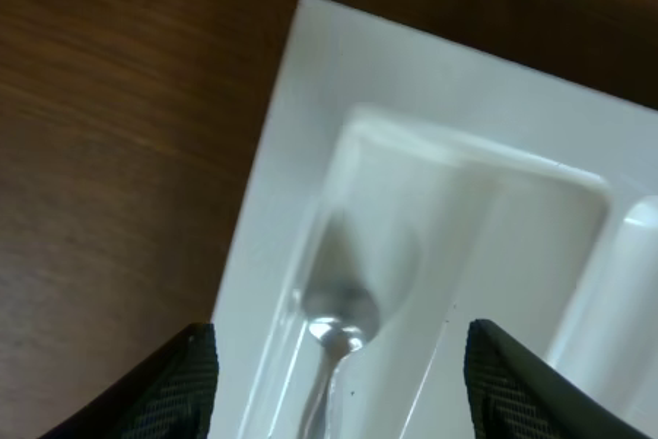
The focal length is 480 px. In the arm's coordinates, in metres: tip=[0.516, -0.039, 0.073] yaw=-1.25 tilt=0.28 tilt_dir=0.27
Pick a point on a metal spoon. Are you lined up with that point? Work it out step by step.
Metal spoon: at (340, 309)
Spot straight below the gripper: (338, 236)
Gap right in the picture ≈ 0.001 m
Gap up in the picture ≈ -0.029 m
Picture right, in the arm's axes = (cos(yaw), sin(yaw)) = (cos(-1.25), sin(-1.25)) = (0.315, -0.949)
Picture up, in the arm's axes = (-sin(yaw), cos(yaw)) = (0.949, 0.315)
Move = gap right × picture right + gap up × picture up = 0.001 × (0.315, -0.949) + (-0.029) × (0.949, 0.315) = (-0.027, -0.010) m
Goal = tip + move = (0.516, -0.039) + (-0.027, -0.010) = (0.489, -0.049) m
Distance to move = √((-0.027)² + (-0.010)²) = 0.029 m
Lined up (within 0.02 m)? 0.029 ≥ 0.02, so no
